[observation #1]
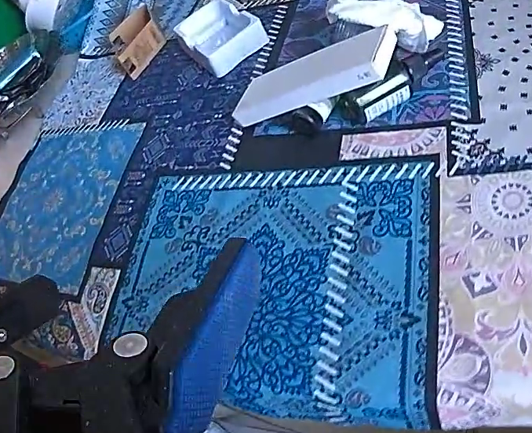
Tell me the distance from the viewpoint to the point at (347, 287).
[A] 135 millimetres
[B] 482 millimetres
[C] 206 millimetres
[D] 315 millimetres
[D]
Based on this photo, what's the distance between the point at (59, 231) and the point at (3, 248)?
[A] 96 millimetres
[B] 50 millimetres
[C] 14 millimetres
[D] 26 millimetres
[A]
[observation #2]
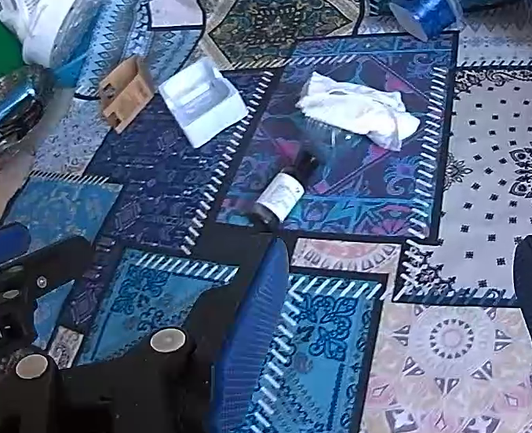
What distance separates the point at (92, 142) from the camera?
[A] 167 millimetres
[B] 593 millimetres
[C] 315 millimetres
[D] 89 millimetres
[B]
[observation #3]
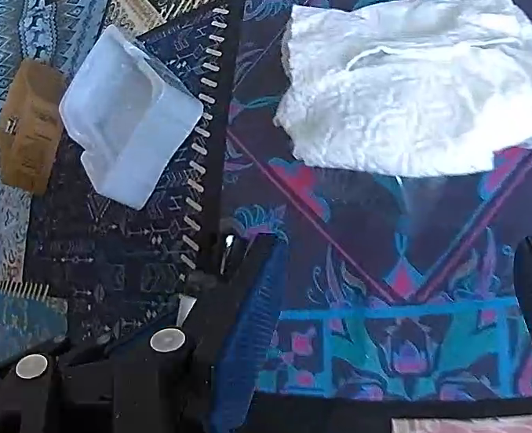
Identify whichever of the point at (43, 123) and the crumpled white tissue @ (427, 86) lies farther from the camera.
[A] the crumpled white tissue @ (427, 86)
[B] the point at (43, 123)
[B]
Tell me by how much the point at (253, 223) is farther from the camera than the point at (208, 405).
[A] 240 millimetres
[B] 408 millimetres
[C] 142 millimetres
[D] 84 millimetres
[C]
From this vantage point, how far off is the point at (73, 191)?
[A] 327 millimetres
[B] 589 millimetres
[A]
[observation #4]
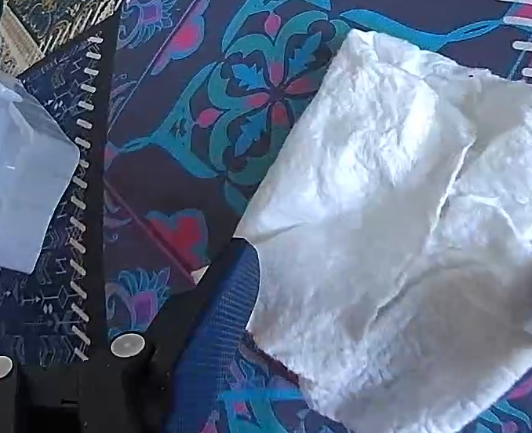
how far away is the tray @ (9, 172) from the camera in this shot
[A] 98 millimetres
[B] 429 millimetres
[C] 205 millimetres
[C]
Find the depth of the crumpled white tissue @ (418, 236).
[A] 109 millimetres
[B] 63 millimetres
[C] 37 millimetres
[A]
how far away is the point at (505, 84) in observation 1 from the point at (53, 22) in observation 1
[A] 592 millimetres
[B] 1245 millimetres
[A]
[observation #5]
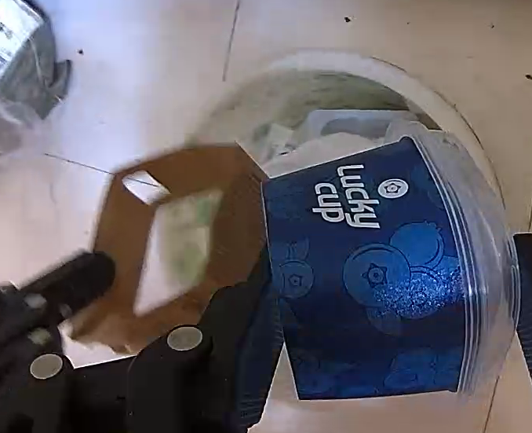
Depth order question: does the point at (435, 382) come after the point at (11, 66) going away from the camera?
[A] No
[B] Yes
[A]
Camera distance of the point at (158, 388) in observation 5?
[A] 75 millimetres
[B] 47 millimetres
[A]
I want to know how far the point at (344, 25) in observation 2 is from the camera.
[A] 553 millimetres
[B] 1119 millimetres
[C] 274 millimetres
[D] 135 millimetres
[A]
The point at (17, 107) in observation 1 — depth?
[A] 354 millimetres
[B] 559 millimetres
[B]
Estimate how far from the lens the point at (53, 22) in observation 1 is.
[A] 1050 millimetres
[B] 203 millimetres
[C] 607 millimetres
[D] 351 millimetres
[C]
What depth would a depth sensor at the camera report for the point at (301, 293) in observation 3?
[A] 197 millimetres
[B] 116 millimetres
[A]
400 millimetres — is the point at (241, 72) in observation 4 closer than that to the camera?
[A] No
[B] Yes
[B]
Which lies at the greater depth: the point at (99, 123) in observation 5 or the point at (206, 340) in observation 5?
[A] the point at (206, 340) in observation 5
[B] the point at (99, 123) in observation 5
[B]
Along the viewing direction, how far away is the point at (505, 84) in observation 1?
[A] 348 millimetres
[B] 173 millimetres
[A]
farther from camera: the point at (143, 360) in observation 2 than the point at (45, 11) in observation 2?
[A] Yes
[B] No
[B]
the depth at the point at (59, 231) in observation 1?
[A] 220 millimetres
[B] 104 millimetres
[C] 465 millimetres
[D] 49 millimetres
[C]
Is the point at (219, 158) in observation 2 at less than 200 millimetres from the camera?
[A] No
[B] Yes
[A]
